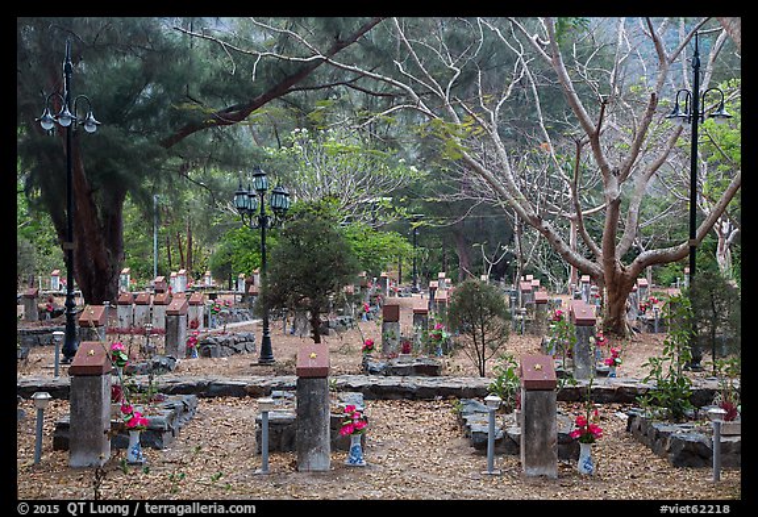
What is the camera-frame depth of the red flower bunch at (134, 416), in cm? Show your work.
Edges: (122, 420), (148, 420)
Actual span parallel to the image plane: about 19.4 cm
Apparent span = 148 - 122 = 26 px
Focal length: about 790 px
Distance = focal length * actual span / apparent span = 790 * 19.4 / 26 = 589.5 cm
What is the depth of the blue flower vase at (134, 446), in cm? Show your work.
Edges: (132, 429), (136, 464)
Actual span parallel to the image plane: about 26.6 cm
Apparent span = sqrt((136 - 132)^2 + (464 - 429)^2) = 35 px
Distance = focal length * actual span / apparent span = 790 * 26.6 / 35 = 600.4 cm
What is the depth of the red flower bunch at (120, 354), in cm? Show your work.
Edges: (114, 341), (123, 368)
Actual span parallel to the image plane: about 23.3 cm
Apparent span = sqrt((123 - 114)^2 + (368 - 341)^2) = 28 px
Distance = focal length * actual span / apparent span = 790 * 23.3 / 28 = 657.4 cm
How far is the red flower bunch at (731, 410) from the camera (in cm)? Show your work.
Edges: (727, 400), (727, 421)
Actual span parallel to the image plane: about 16.7 cm
Apparent span = 421 - 400 = 21 px
Distance = focal length * actual span / apparent span = 790 * 16.7 / 21 = 628.2 cm
